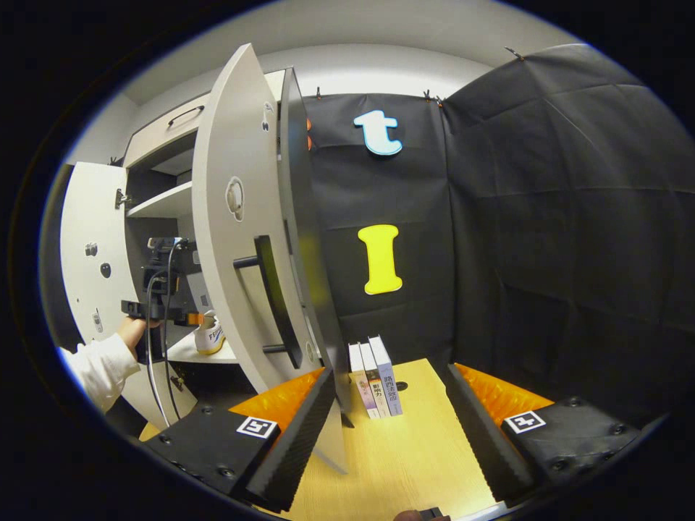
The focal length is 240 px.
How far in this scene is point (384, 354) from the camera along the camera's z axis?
0.564 metres

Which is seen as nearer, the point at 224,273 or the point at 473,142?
the point at 224,273

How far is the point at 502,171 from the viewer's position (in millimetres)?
689

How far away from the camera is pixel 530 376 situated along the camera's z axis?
61.1 cm

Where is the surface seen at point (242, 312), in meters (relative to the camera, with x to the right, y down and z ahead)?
(-0.096, 0.052, 0.190)

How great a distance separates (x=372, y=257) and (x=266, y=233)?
745 mm

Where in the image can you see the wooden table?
[399, 456]

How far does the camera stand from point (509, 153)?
629mm

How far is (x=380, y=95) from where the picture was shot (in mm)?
936

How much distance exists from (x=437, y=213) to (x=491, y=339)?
2.451 feet

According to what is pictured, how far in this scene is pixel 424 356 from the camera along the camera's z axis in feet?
3.673

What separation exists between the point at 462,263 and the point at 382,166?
2.146ft

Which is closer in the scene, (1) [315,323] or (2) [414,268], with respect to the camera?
(1) [315,323]

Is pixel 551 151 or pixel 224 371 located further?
pixel 224 371

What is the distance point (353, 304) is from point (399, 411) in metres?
0.569

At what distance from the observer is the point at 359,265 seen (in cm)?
101.0

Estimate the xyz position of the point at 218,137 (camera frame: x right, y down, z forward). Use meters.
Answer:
(-0.125, -0.126, 0.162)

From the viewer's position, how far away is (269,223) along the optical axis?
0.325m
